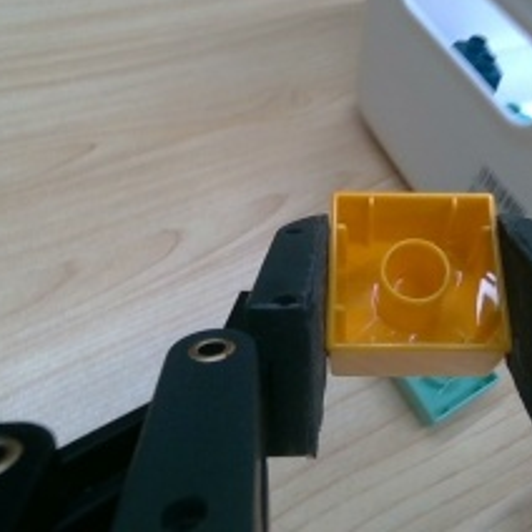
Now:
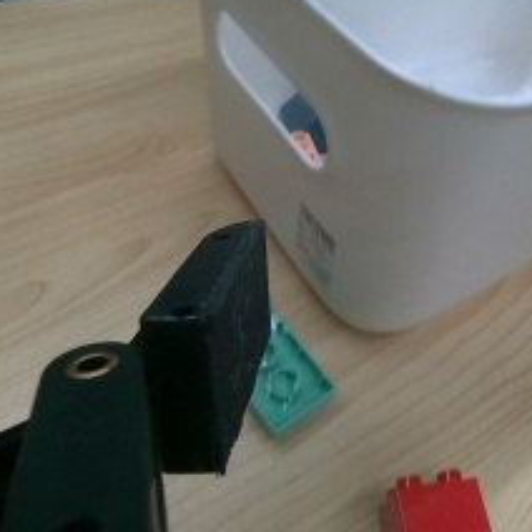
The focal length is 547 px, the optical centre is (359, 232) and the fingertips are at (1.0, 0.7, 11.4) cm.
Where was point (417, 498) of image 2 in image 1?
out of view
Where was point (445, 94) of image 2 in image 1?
out of view
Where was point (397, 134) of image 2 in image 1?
out of view
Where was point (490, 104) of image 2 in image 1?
out of view
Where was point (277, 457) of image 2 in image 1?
[431, 448]
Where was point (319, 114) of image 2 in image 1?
out of view
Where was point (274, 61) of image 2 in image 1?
out of view
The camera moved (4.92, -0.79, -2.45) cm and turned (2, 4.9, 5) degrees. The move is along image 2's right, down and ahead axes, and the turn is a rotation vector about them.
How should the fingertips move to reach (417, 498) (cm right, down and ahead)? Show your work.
Same point in image 1: out of view, so can't triangulate
Estimated depth ≈ 19.0 cm
Right of the camera = (x − centre x) × depth / focal length = (417 − 359) × 19.0 / 547 = 2.0 cm
Down from the camera = (y − centre y) × depth / focal length = (498 − 232) × 19.0 / 547 = 9.2 cm
Offset = (right, down, depth) − fingertips = (2.0, 9.2, 19.0) − (1.0, 0.7, 11.4) = (1.0, 8.5, 7.6) cm
If I closed now, would that point be between the fingertips? no
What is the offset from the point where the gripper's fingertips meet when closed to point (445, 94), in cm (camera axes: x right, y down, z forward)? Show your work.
Same point in image 1: out of view, so can't triangulate
Estimated depth ≈ 14.1 cm
Right of the camera = (x − centre x) × depth / focal length = (445 − 359) × 14.1 / 547 = 2.2 cm
Down from the camera = (y − centre y) × depth / focal length = (94 − 232) × 14.1 / 547 = -3.6 cm
Offset = (right, down, depth) − fingertips = (2.2, -3.6, 14.1) − (1.0, 0.7, 11.4) = (1.2, -4.3, 2.7) cm
If I closed now, would that point be between the fingertips? no
